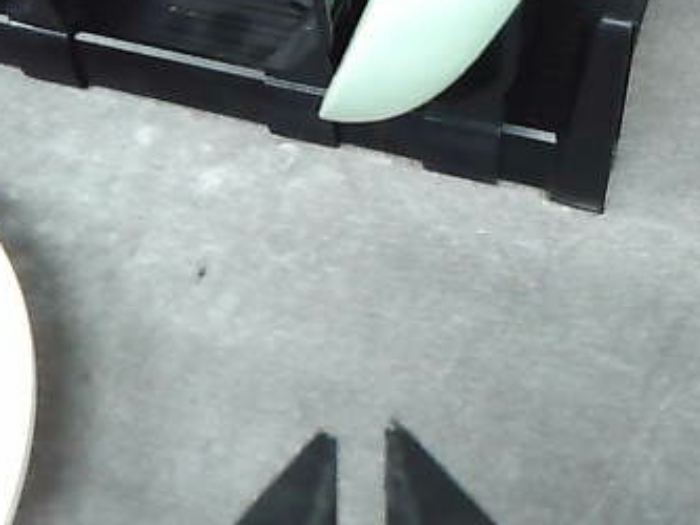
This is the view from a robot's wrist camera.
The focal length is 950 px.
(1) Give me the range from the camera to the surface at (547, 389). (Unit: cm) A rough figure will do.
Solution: 25 centimeters
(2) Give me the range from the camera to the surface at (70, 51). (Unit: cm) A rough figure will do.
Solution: 31 centimeters
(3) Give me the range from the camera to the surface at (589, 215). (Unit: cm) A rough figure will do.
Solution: 27 centimeters
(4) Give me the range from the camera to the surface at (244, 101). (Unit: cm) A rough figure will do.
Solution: 30 centimeters
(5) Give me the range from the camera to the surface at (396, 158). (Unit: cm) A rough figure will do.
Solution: 29 centimeters
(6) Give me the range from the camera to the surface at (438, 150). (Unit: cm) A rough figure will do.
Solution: 28 centimeters
